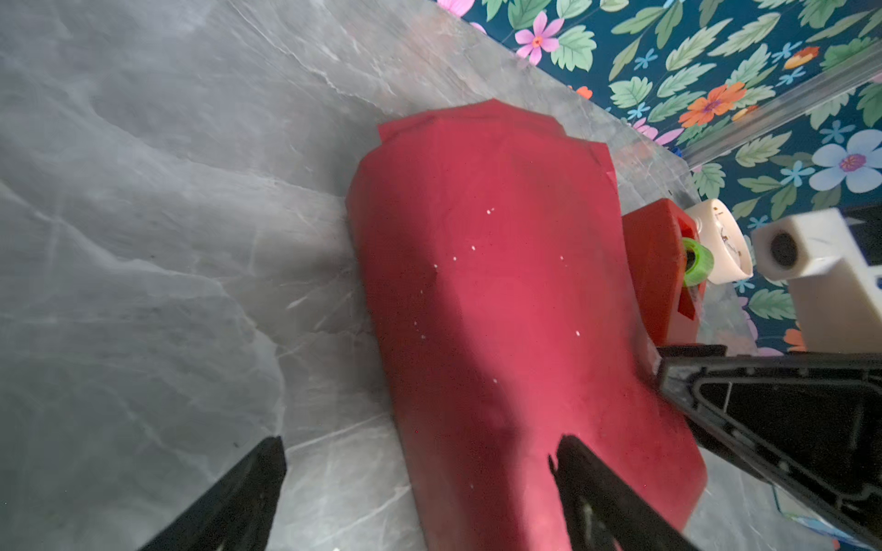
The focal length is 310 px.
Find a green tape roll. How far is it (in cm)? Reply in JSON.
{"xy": [699, 257], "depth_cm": 26.9}
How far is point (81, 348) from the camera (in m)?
0.12
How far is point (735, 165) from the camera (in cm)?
59.7
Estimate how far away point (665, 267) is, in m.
0.27
